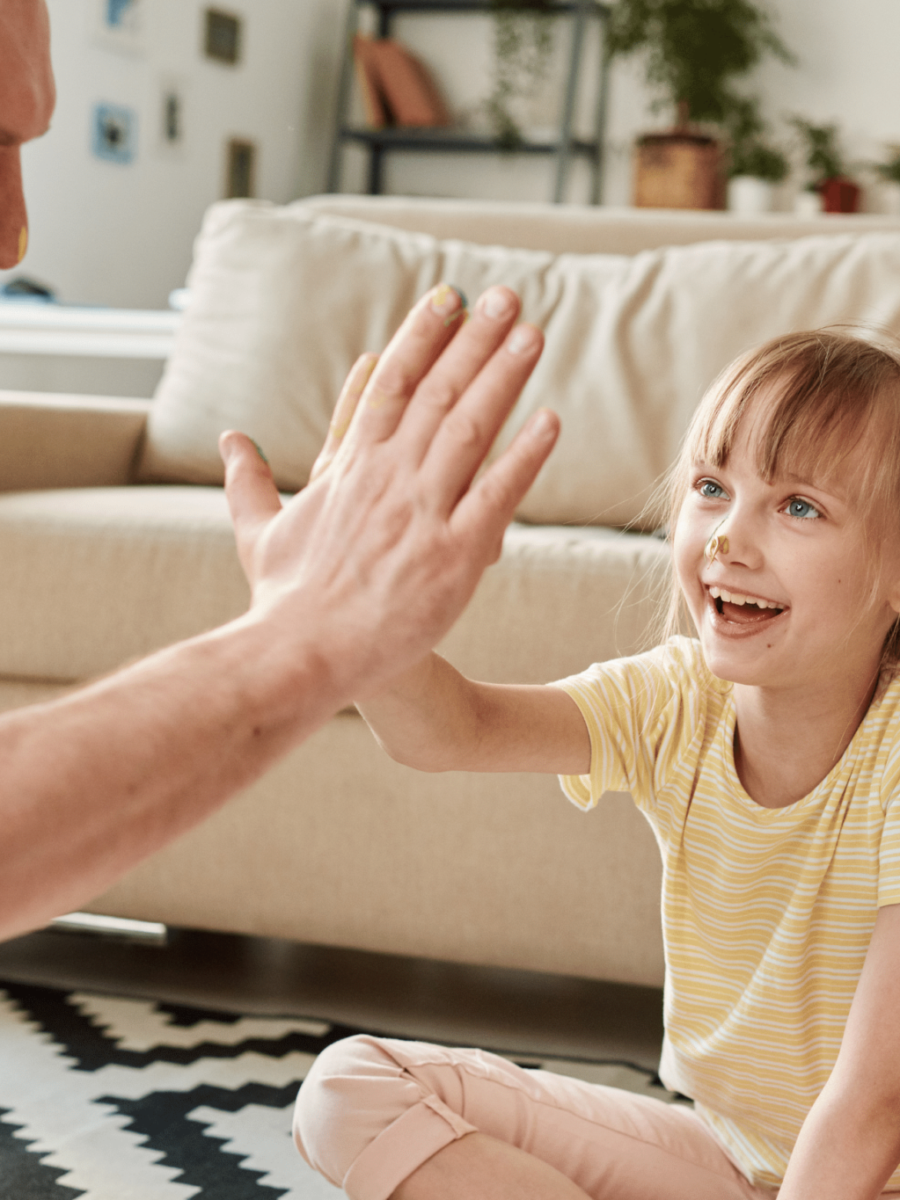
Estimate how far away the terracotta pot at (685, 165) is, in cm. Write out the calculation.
Endpoints: (633, 178), (725, 178)
Real size ≈ 29.0 cm
Apparent size = 725 - 633 = 92 px
Focal length ≈ 1750 px
Depth = focal length × real size / apparent size = 1750 × 29.0 / 92 = 551.6 cm
